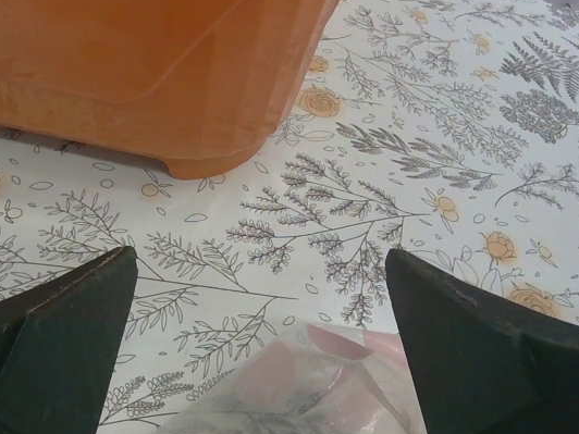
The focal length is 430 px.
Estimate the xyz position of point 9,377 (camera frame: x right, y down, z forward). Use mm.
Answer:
(-51, 29, 74)

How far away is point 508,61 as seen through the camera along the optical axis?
36.4 centimetres

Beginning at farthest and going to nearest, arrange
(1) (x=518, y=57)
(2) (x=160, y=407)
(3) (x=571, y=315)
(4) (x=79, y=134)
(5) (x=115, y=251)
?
(1) (x=518, y=57) → (3) (x=571, y=315) → (4) (x=79, y=134) → (2) (x=160, y=407) → (5) (x=115, y=251)

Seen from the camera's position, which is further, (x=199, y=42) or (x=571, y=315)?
(x=571, y=315)

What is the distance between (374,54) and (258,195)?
16.7 cm

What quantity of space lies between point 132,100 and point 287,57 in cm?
6.6

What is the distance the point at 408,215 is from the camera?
0.252 metres

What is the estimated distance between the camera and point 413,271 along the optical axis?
0.414 ft

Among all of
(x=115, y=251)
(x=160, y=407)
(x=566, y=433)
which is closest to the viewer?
(x=566, y=433)

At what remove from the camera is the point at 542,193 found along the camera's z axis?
0.288 metres

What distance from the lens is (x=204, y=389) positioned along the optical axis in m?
0.178

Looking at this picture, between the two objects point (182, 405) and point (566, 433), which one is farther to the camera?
point (182, 405)

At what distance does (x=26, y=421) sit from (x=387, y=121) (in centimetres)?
26.3

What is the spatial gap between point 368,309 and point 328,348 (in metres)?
0.030

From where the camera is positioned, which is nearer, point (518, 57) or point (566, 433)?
point (566, 433)

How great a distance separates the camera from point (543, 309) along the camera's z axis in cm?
23.8

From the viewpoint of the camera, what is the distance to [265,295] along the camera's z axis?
0.675 ft

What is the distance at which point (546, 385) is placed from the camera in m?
0.069

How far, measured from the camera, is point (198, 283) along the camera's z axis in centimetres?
20.1

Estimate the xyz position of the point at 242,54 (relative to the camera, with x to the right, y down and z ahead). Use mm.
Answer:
(-17, -60, 154)

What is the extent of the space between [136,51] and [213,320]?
11.8 centimetres

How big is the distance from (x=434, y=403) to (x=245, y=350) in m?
0.098

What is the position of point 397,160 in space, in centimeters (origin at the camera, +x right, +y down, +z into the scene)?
(6.8, -3.6, 27.4)
